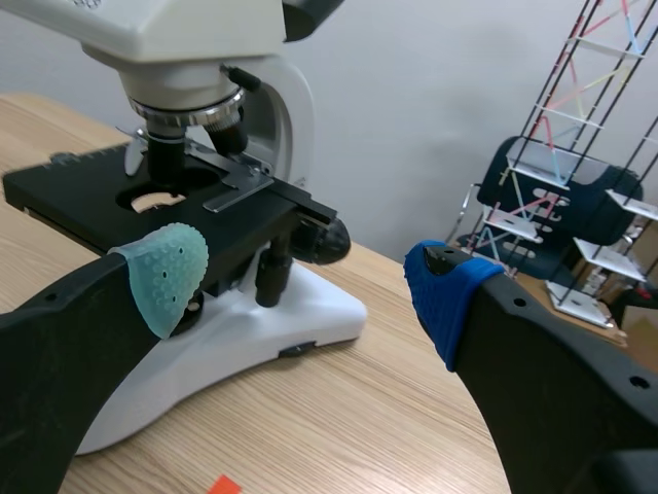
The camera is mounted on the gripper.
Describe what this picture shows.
A robot gripper with rubber-capped fingers is in front of a white and black microscope on a wooden table, with a chair and a tall rack-like structure in the background.
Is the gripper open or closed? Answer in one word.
Open
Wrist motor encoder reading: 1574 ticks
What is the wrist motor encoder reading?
1574 ticks
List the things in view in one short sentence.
There is a microscope, a wood-grain table, two gripper fingers, a small orange-red piece, a dark chair and a tall frame with white shelves.
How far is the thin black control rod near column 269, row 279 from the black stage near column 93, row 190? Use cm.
14.5 cm
